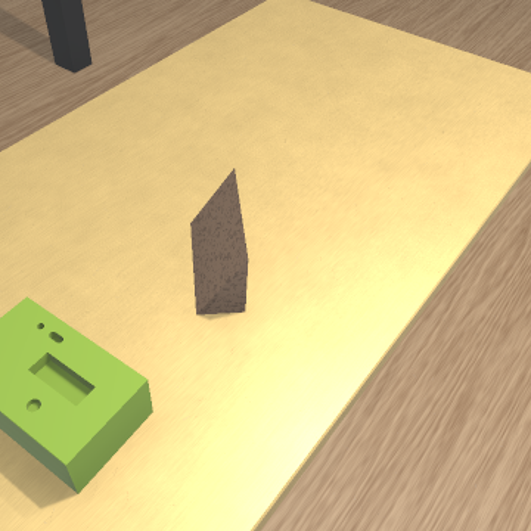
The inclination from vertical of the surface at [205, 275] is 33 deg.
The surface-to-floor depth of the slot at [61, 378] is 0.5 inches.
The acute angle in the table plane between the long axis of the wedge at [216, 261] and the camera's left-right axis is 83 deg.
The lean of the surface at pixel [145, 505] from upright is 90 deg.
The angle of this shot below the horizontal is 47 deg.
